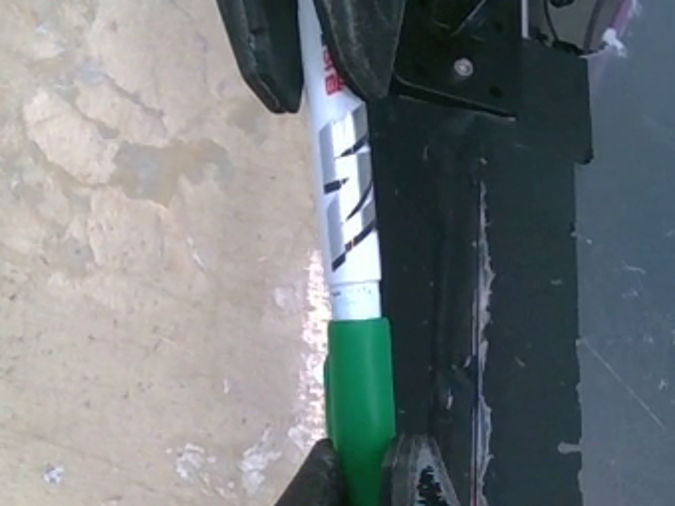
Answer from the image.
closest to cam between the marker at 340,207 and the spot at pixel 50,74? marker at 340,207
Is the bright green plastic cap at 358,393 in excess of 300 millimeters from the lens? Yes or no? no
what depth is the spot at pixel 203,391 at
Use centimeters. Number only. 32.4
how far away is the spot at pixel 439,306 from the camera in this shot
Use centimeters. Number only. 36.5
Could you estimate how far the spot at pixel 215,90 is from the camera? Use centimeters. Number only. 37.7
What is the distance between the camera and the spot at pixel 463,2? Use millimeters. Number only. 419
